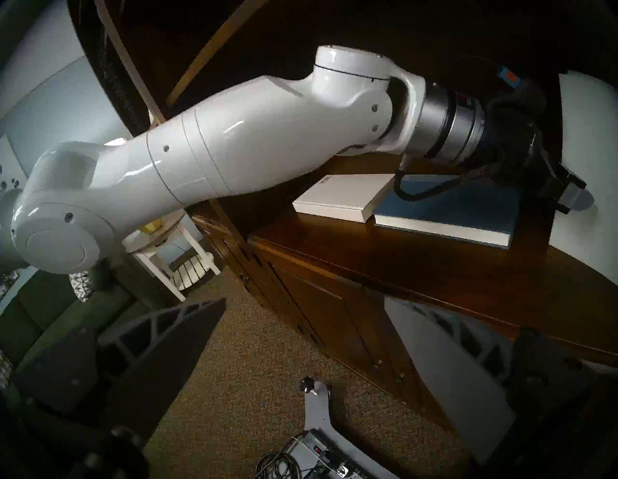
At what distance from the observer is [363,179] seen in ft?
1.95

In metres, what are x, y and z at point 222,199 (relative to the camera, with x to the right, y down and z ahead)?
(-0.225, -0.103, 0.632)

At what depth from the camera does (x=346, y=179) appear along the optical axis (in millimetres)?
637

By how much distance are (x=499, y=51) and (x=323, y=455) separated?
1.09m

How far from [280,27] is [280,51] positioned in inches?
9.61

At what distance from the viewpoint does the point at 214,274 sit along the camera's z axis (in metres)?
2.15

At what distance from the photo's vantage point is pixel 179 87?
1.311 feet

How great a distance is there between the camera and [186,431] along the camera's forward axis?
1036 mm

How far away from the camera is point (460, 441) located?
61.8 cm

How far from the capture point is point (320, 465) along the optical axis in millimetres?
629

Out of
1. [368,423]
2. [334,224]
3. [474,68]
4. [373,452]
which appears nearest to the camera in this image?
[474,68]

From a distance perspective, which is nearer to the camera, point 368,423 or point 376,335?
point 376,335

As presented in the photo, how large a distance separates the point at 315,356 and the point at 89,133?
278.7 centimetres

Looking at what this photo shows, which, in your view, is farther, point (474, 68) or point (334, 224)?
point (334, 224)

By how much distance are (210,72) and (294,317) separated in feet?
2.82

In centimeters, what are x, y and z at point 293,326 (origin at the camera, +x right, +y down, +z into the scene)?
(-5.6, 44.2, 114.7)

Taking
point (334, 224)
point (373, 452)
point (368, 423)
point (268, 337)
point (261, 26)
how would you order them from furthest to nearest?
point (268, 337), point (368, 423), point (373, 452), point (334, 224), point (261, 26)

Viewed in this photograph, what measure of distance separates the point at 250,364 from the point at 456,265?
1.24 metres

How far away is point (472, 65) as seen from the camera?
0.30 metres

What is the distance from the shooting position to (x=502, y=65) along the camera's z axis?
0.891 ft

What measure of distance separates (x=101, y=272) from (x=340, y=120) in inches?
76.79

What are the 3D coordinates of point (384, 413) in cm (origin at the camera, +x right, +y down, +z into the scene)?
(30.8, 67.6, 81.0)
